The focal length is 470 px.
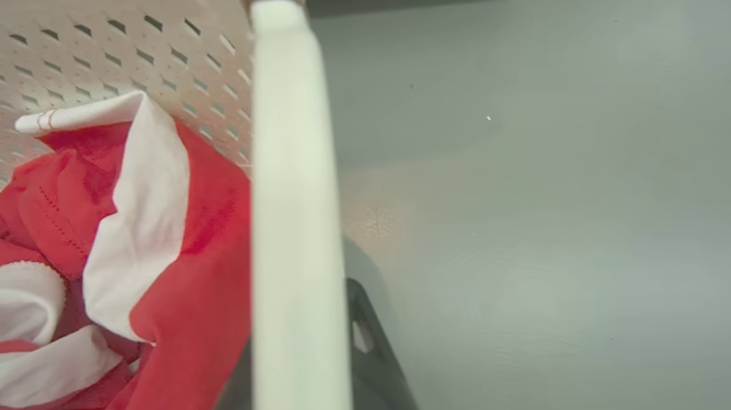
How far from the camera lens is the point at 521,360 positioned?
218 mm

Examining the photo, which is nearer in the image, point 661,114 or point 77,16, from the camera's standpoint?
point 77,16

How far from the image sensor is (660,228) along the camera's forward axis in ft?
0.727

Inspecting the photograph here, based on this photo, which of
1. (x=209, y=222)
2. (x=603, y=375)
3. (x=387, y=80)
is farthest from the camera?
(x=387, y=80)

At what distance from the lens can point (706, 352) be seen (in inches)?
8.12

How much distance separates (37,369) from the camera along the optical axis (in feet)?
0.488

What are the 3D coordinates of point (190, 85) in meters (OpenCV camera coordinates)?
(-0.065, -0.044, 0.179)

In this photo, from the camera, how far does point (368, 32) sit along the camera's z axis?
10.42 inches

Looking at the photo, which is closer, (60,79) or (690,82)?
(60,79)

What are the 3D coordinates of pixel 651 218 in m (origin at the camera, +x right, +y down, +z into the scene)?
(0.132, 0.007, 0.223)

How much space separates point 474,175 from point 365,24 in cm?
10.0

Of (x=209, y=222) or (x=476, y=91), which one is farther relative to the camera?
(x=476, y=91)

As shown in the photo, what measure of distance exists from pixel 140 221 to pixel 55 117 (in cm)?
7.1

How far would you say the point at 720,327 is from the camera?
0.682 feet

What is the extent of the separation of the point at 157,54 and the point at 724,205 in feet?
0.814

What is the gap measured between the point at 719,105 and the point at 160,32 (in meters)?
0.242

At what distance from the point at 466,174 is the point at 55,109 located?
189mm

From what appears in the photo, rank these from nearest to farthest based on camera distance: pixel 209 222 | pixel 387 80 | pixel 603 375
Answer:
1. pixel 209 222
2. pixel 603 375
3. pixel 387 80

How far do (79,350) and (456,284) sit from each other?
167mm

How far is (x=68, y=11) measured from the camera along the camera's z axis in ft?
0.548

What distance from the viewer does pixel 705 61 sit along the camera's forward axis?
9.26 inches

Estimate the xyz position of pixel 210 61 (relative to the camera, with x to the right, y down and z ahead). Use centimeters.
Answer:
(-5.4, -5.0, 17.1)

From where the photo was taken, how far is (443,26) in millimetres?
260
